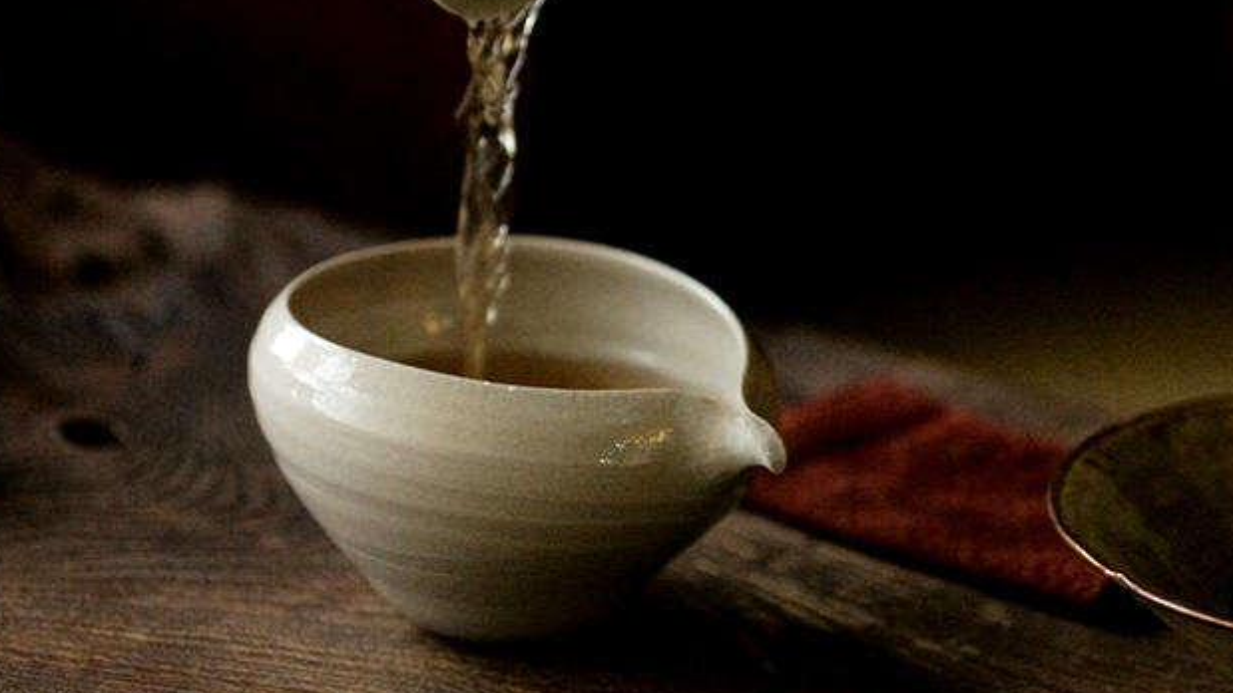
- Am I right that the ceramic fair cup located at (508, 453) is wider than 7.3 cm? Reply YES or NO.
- YES
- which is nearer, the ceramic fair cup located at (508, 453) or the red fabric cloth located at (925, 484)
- the ceramic fair cup
